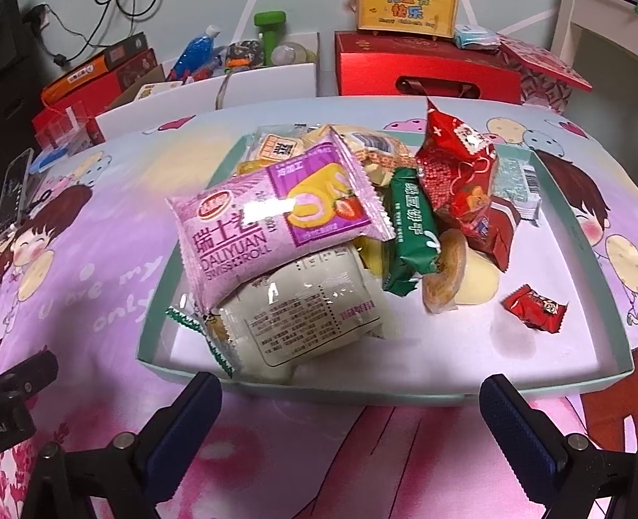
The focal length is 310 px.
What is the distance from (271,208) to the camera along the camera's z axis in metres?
0.137

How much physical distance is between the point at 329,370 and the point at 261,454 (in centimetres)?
6.0

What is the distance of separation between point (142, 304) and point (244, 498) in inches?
6.00

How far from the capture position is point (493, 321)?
0.168 m

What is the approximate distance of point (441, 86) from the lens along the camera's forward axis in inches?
17.37

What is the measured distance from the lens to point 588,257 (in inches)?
6.46

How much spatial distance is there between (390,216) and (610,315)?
165 millimetres

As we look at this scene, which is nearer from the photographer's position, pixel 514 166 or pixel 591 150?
pixel 514 166

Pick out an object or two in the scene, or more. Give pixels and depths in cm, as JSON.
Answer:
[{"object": "purple Swiss roll packet", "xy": [262, 225], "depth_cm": 13.8}, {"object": "shallow tray", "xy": [570, 372], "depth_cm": 13.7}]

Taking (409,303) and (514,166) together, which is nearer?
(409,303)

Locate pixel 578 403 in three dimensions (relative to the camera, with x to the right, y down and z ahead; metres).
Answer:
(0.155, 0.085, 0.123)

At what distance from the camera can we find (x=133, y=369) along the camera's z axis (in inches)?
6.81

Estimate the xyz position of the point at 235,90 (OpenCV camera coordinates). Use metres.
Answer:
(-0.134, -0.263, 0.424)

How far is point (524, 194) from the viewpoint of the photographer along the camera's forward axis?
206 millimetres

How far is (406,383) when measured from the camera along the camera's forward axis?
0.154m

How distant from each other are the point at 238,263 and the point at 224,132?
0.918ft

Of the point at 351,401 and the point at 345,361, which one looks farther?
the point at 345,361

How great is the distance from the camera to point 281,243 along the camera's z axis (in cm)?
14.1
